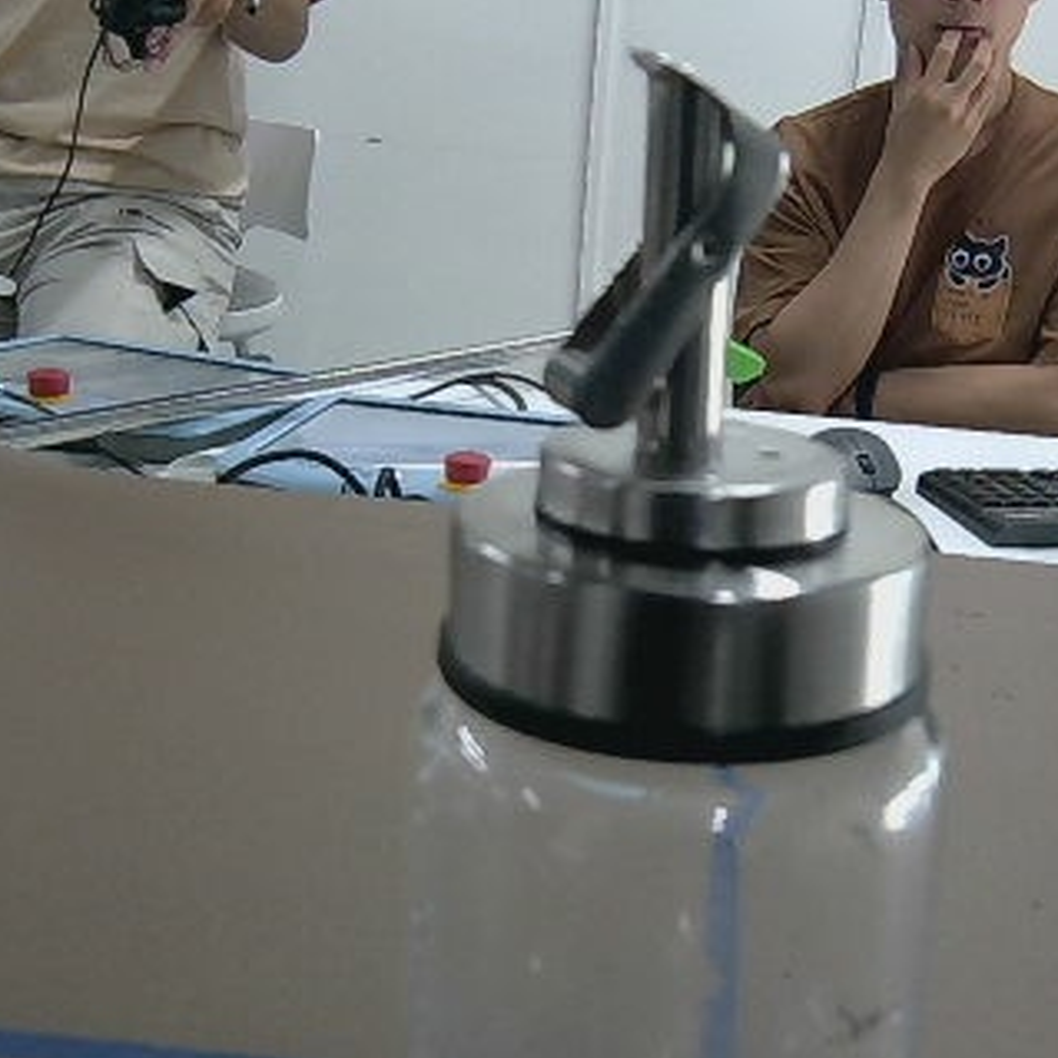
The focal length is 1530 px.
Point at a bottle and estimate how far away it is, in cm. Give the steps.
Position in the image: (674, 830)
Edge pixels: (428, 686), (925, 694)
Span in the image = √((925 - 428)² + (694 - 686)²) = 497 px
Actual span ≈ 5.1 cm
Distance from the camera = focal length × actual span / span in the image = 1530 × 5.1 / 497 = 15.7 cm
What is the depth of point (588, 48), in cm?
247.4
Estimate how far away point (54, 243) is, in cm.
163.3
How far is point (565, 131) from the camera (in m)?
2.512
